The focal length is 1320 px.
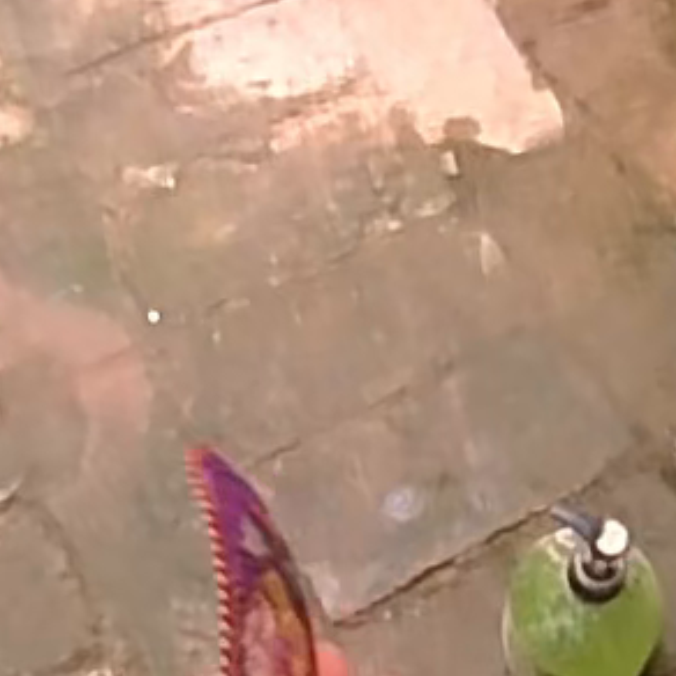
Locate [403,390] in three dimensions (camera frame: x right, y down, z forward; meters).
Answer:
(0.043, 0.034, 0.866)

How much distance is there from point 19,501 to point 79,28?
38.4cm

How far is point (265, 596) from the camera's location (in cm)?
36.2

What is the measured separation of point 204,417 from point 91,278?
13.6 centimetres

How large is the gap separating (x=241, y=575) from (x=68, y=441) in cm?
51.4

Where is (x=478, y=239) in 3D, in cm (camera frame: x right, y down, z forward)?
(9.8, -6.9, 92.3)

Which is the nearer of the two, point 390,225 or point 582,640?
point 582,640

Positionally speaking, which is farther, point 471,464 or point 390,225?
point 390,225

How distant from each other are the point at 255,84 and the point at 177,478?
316mm

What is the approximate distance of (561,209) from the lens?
3.062ft

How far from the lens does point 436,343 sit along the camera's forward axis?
0.88m

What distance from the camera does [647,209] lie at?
933mm

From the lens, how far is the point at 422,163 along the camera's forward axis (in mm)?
954

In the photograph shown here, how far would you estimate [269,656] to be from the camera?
35.3cm

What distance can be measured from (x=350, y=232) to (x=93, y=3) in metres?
0.29

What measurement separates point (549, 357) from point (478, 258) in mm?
90

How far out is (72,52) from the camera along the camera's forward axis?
1.00m

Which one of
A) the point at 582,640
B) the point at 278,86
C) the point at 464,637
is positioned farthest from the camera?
the point at 278,86

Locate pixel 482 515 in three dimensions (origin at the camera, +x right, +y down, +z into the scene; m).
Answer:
(0.090, 0.110, 0.822)

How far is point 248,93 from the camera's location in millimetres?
980

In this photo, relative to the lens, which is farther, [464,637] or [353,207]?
[353,207]

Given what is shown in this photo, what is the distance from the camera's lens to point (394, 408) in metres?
0.86

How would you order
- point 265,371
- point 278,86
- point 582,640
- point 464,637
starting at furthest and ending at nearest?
point 278,86 > point 265,371 > point 464,637 > point 582,640
